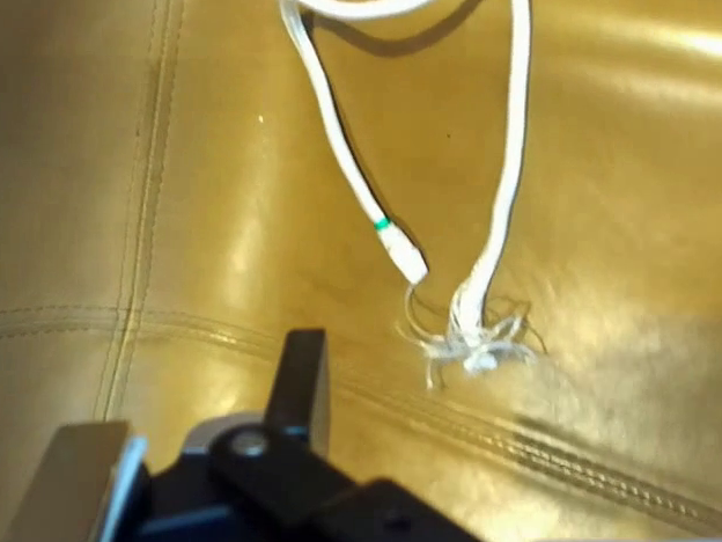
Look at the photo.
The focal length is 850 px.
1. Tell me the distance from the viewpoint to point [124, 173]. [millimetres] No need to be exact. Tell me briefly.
Looks like 407 mm.
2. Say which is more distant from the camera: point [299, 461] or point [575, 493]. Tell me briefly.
Probably point [575, 493].
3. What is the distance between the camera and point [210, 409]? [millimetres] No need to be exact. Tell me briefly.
Roughly 459 mm.
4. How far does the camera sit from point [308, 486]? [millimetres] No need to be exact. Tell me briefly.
Roughly 105 mm from the viewpoint.
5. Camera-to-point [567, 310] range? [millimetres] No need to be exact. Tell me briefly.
Depth: 374 mm.
